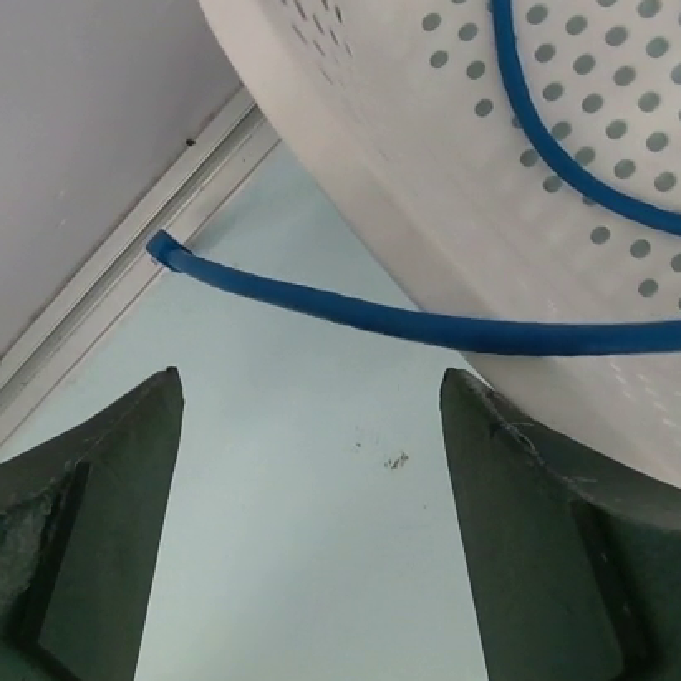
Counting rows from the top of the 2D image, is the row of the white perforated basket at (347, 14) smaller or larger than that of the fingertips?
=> smaller
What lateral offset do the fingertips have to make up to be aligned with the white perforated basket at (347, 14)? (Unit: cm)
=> right: 1.1 centimetres
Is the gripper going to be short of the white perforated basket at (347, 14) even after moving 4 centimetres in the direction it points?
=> yes
